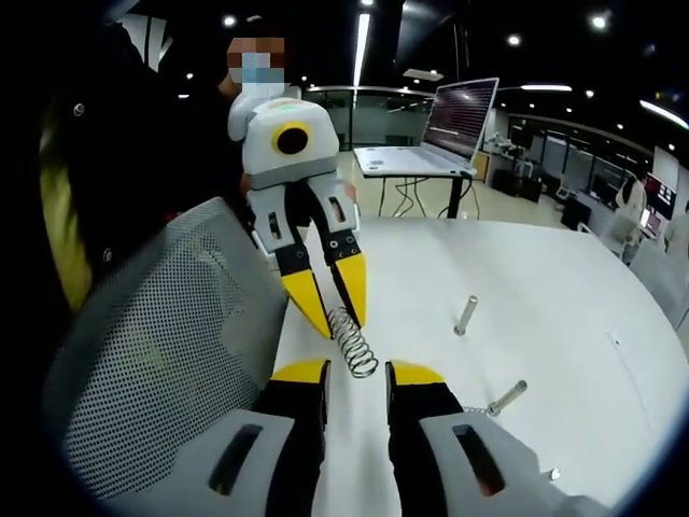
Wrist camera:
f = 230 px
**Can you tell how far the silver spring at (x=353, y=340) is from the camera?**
13.4 cm

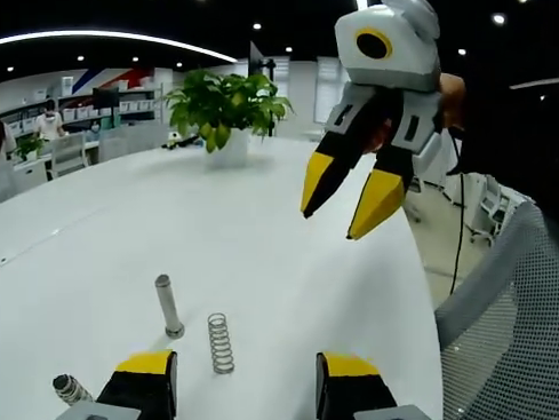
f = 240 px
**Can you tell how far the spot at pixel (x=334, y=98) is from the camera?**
510.3 cm

